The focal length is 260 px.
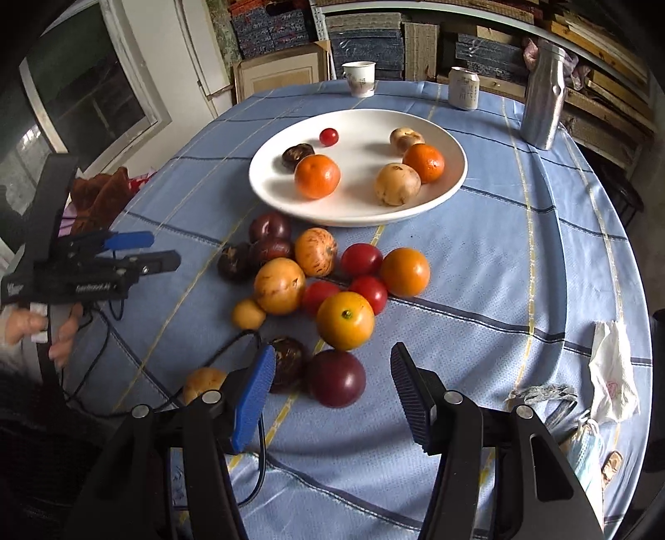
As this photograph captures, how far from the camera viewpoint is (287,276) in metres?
0.186

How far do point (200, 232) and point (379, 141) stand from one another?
27.2 centimetres

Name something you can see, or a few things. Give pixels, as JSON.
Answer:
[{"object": "crumpled tissue", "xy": [611, 374]}]

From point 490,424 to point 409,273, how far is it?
12.1 cm

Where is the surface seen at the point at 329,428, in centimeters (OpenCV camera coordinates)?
(-0.3, 10.0, 15.7)

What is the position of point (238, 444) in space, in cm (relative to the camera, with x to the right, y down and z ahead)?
(-2.8, 4.7, 6.0)

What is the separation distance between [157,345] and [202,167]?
1.103ft

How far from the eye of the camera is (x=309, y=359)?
0.562 ft

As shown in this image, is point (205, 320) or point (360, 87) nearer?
point (205, 320)

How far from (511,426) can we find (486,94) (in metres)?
0.672

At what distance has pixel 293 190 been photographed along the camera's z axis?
281mm

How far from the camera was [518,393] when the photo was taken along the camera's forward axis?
13.2 centimetres

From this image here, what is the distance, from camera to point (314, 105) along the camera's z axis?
0.471 m

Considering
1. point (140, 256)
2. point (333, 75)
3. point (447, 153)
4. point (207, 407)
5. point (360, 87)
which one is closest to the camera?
point (207, 407)

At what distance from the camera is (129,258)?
14.7 centimetres

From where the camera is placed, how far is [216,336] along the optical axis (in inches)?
8.20

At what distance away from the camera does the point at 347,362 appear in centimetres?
15.2

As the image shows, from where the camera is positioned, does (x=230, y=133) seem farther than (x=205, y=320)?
Yes
